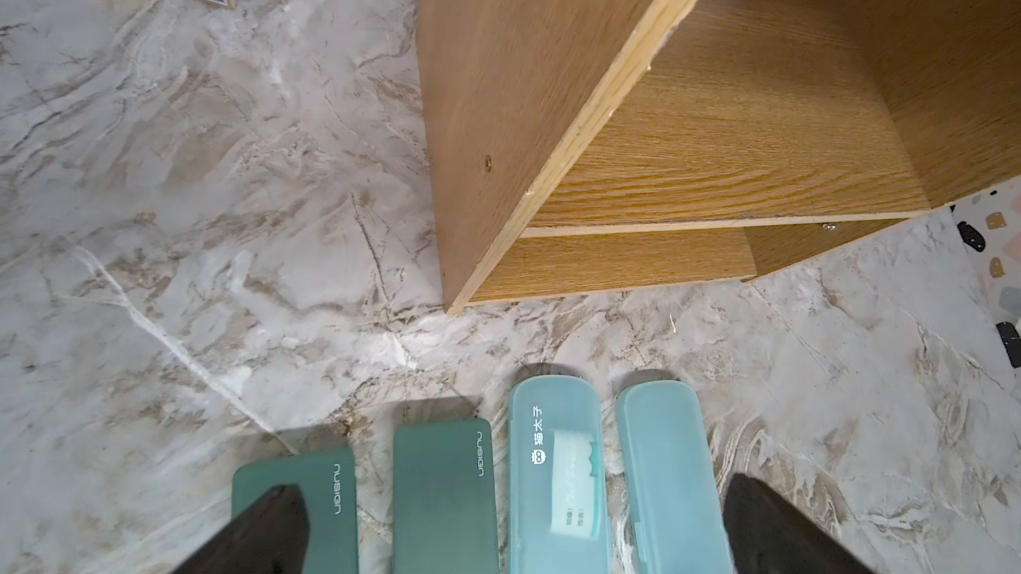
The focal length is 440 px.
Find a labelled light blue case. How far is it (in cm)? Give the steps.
Position in the image: (560, 525)
Endpoints: (509, 502), (605, 502)
Size in pixels = 605 − 509 = 96 px
Actual size ≈ 7.3 cm
Distance = focal length × actual size ÷ size in pixels = 440 × 7.3 ÷ 96 = 33.5 cm
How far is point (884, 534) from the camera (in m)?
0.41
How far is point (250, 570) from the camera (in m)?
0.08
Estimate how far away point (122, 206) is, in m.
0.31
